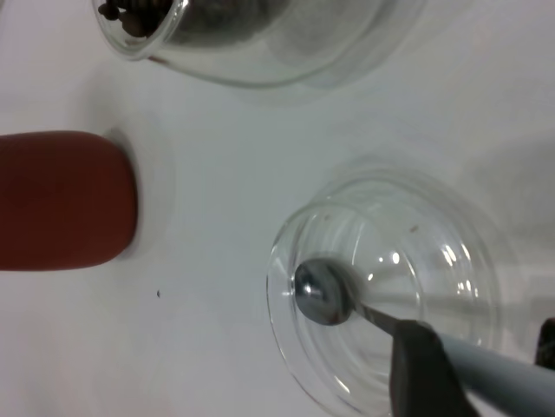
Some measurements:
Operator: Which is farther away in this picture, the bowl at x=386, y=252 or the spot at pixel x=109, y=192?
Robot: the spot at pixel x=109, y=192
Operator: Which is farther away in this picture, the lid at x=386, y=294 or the spot at pixel x=50, y=382?
Robot: the spot at pixel x=50, y=382
Operator: Which is farther away in this picture, the spot at pixel x=420, y=25 or the spot at pixel x=130, y=360?
Robot: the spot at pixel x=130, y=360
Operator: Which is farther away in this picture, the spot at pixel x=137, y=153 or the spot at pixel x=16, y=314?
Robot: the spot at pixel x=16, y=314
Operator: Find the depth of the spot at pixel x=272, y=238. Roughly is fine.
Robot: 10 inches
